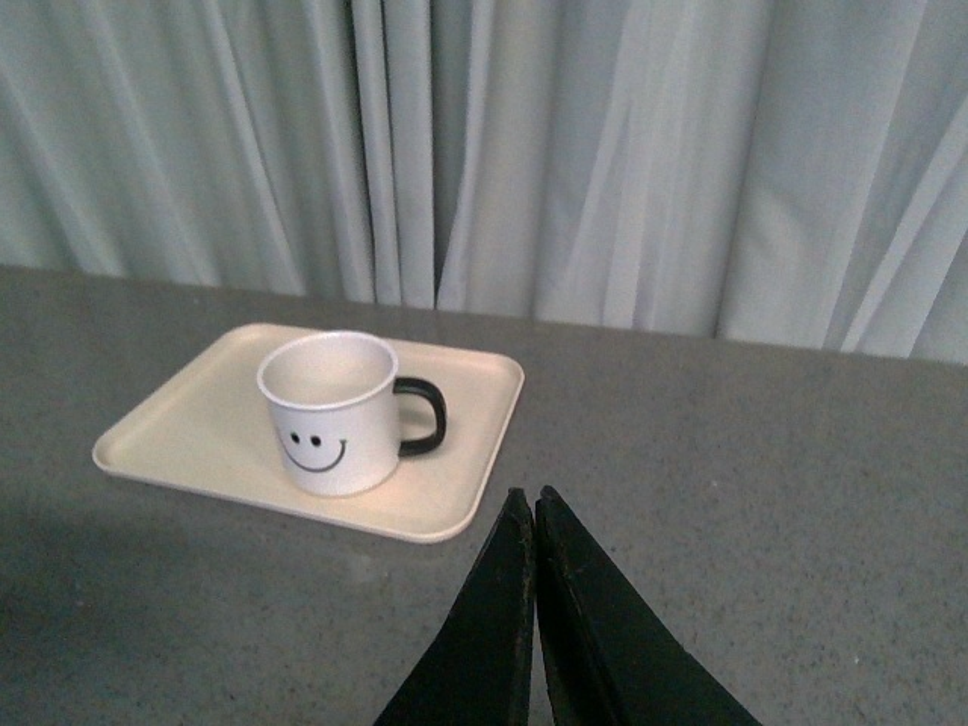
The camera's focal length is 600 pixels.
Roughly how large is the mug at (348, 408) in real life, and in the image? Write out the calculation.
Physical size ≈ 10.6 cm
Endpoints: (276, 433), (428, 382)
Apparent size = √((428 − 276)² + (433 − 382)²) = 160 px
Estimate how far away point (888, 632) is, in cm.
33.5
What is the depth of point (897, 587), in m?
0.361
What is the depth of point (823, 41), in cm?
44.3
